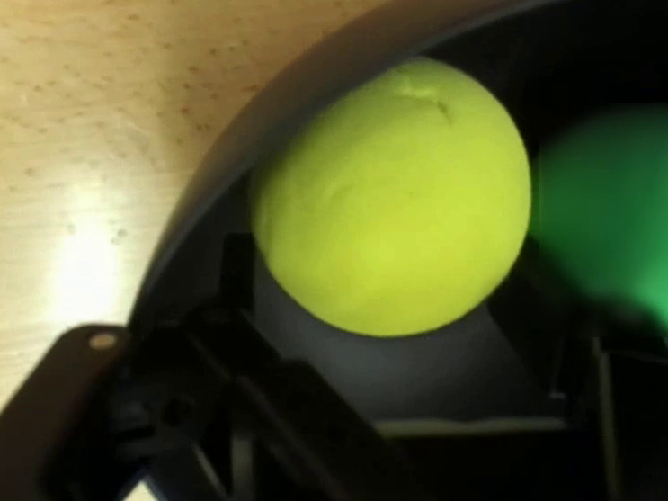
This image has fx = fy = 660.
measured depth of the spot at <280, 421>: 8.5 centimetres
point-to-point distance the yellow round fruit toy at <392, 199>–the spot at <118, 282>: 9.5 centimetres
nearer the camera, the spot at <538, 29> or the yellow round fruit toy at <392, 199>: the yellow round fruit toy at <392, 199>
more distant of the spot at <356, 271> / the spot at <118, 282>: the spot at <118, 282>
